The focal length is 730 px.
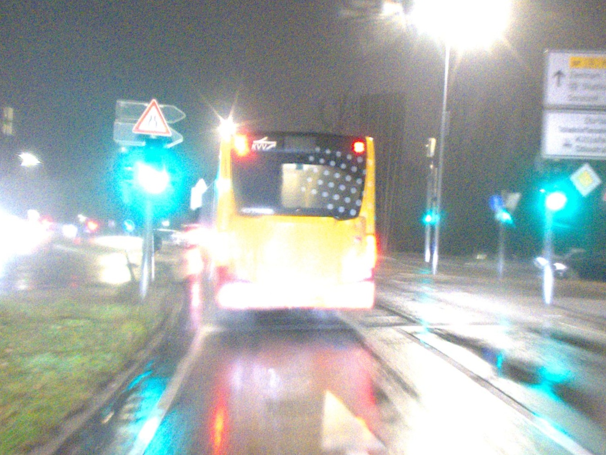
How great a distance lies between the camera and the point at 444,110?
95.5 ft

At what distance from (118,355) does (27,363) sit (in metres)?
1.19

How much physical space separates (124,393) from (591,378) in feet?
16.4

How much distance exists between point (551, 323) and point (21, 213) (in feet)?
32.3

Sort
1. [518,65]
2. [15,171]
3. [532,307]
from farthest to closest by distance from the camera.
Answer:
[518,65]
[532,307]
[15,171]

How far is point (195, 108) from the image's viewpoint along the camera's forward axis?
1626cm

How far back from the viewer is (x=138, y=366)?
8.18 m

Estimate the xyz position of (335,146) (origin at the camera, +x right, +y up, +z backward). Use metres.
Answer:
(0.50, 1.16, -11.10)

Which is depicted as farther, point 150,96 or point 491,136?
point 491,136

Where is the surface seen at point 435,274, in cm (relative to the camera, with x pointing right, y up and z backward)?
(509, -172, -2806)

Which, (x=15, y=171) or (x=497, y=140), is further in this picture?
(x=497, y=140)

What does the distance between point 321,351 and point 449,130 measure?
19.7 metres

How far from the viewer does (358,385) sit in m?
11.0

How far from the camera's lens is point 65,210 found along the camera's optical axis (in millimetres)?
6272

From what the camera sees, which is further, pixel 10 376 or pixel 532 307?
pixel 532 307

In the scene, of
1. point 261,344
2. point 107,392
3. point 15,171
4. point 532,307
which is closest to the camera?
point 15,171

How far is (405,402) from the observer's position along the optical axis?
22.2 ft

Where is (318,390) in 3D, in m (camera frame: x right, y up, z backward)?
(0.23, -2.32, -10.94)

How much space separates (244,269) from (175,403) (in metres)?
4.24

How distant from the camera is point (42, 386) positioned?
6.68 metres

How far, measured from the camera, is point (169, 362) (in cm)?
900

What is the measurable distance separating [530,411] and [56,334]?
6111 millimetres

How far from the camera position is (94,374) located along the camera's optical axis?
7.28m
